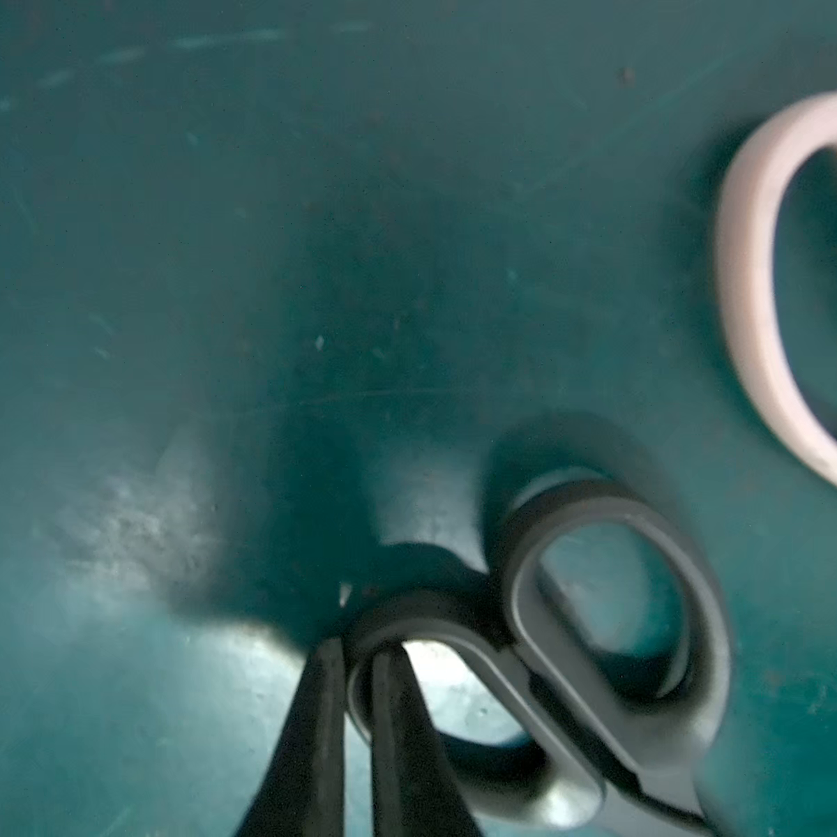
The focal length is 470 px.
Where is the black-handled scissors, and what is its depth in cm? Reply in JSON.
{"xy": [616, 751], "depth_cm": 9.4}
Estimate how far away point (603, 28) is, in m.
0.067
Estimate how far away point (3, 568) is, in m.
0.085
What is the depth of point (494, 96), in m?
0.068
